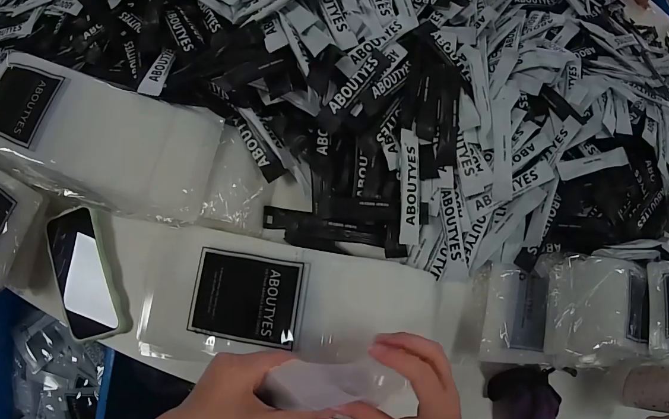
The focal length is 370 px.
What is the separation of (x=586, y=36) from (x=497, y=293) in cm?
43.1

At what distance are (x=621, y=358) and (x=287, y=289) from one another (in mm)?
416

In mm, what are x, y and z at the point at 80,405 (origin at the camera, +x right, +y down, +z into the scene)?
(-531, 428, 549)

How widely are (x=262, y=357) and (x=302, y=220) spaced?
173mm

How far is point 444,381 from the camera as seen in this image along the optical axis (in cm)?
23.0

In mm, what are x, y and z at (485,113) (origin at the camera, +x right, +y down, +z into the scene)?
(178, -110, 391)

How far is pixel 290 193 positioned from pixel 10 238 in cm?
33.5

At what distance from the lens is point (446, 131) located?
394 millimetres

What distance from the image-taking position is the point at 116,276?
1.161 feet

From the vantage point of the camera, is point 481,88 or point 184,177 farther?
point 481,88

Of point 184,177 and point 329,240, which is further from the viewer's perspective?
point 329,240

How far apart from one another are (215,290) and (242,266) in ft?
0.119

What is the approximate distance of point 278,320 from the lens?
333 millimetres

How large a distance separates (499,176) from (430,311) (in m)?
0.170

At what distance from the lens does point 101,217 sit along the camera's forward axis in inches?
14.10

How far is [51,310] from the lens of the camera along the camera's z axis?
320 millimetres

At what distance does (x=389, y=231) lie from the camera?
39.0cm

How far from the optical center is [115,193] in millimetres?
315

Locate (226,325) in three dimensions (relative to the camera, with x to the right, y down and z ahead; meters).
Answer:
(-0.102, 0.112, 0.327)

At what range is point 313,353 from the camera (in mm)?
317
